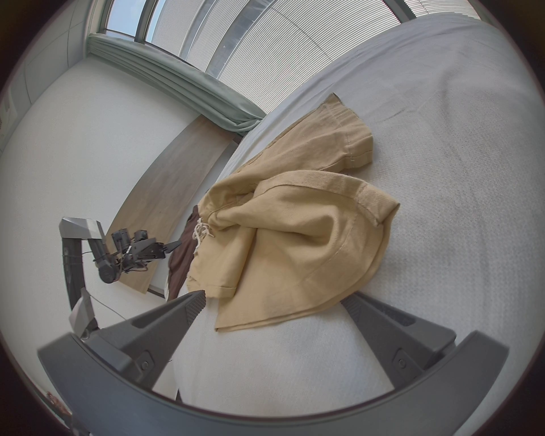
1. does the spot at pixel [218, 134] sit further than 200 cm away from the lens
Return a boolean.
False
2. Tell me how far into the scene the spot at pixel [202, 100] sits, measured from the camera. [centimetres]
The spot at pixel [202, 100] sits about 94.6 cm away.
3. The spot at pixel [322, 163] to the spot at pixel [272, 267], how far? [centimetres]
That's roughly 10.3 cm.
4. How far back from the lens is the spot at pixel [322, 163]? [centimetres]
I'd estimate 11.4 cm.
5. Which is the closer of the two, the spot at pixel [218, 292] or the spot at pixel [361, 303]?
The spot at pixel [361, 303], it seems.
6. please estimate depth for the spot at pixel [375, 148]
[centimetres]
About 10.5 cm from the camera.
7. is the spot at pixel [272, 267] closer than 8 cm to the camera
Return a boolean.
False
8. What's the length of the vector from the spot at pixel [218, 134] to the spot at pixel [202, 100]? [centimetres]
Roughly 33.6 cm in a straight line.
